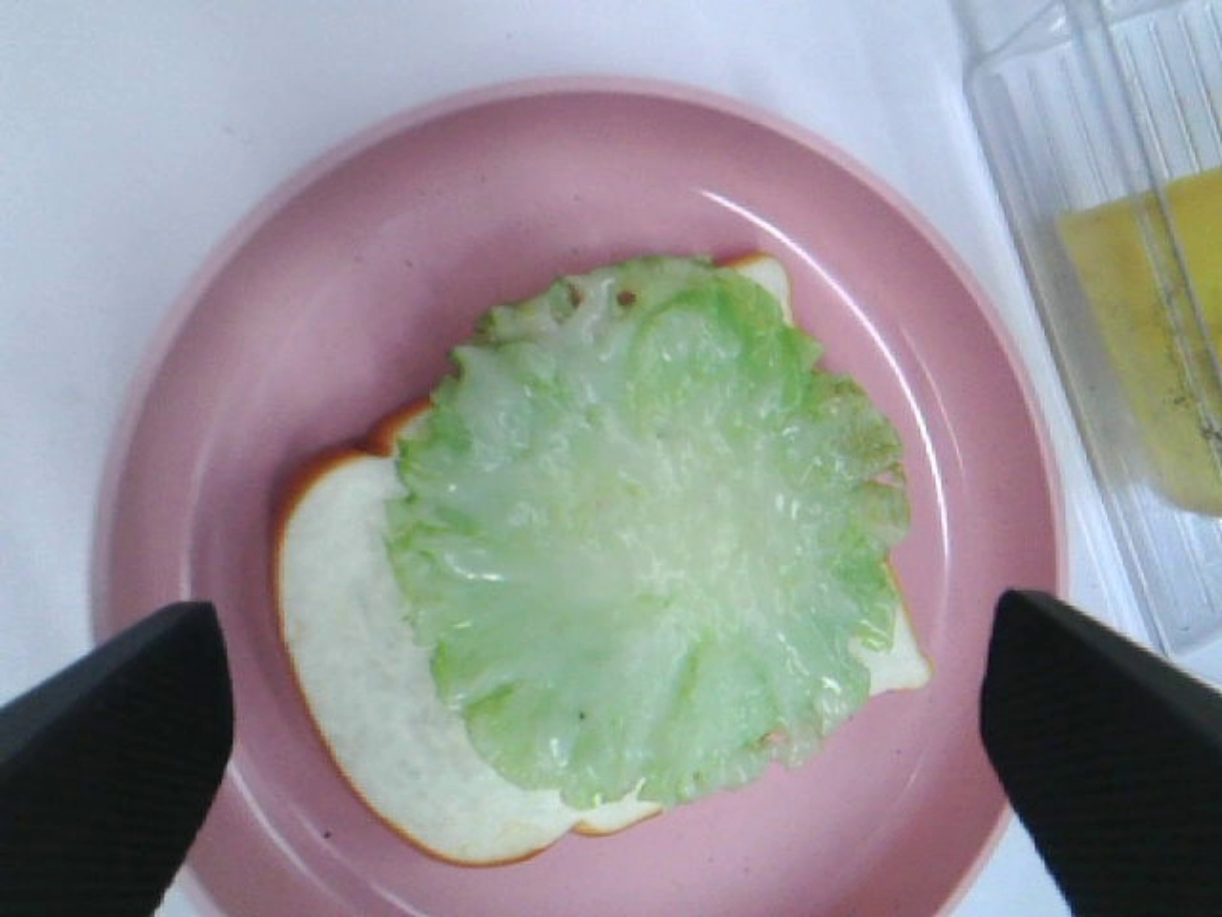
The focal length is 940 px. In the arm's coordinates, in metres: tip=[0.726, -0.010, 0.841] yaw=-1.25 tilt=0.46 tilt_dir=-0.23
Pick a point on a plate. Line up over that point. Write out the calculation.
Plate: pixel (325, 316)
Spot straight below the gripper: (508, 577)
Offset right in the image ≈ -0.037 m
Offset up in the image ≈ 0.053 m
Image right, in the arm's axes = (cos(yaw), sin(yaw)) = (cos(-1.25), sin(-1.25)) = (0.315, -0.949)
Image up, in the arm's axes = (-sin(yaw), cos(yaw)) = (0.949, 0.315)
Move = offset right × image right + offset up × image up = -0.037 × (0.315, -0.949) + 0.053 × (0.949, 0.315) = (0.039, 0.052) m
New position = tip + move = (0.726, -0.010) + (0.039, 0.052) = (0.765, 0.042) m
Length of the move = √(0.039² + 0.052²) = 0.065 m
Lined up before the move (within 0.02 m)? 0.065 ≥ 0.02, so no
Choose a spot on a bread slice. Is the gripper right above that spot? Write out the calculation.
Bread slice: pixel (401, 746)
Spot straight below the gripper: (508, 577)
Offset right in the image ≈ -0.020 m
Offset up in the image ≈ -0.034 m
Image right, in the arm's axes = (cos(yaw), sin(yaw)) = (cos(-1.25), sin(-1.25)) = (0.315, -0.949)
Image up, in the arm's axes = (-sin(yaw), cos(yaw)) = (0.949, 0.315)
Move = offset right × image right + offset up × image up = -0.020 × (0.315, -0.949) + (-0.034) × (0.949, 0.315) = (-0.039, 0.008) m
New position = tip + move = (0.726, -0.010) + (-0.039, 0.008) = (0.687, -0.002) m
Length of the move = √((-0.039)² + 0.008²) = 0.040 m
Lined up (within 0.02 m)? 0.040 ≥ 0.02, so no
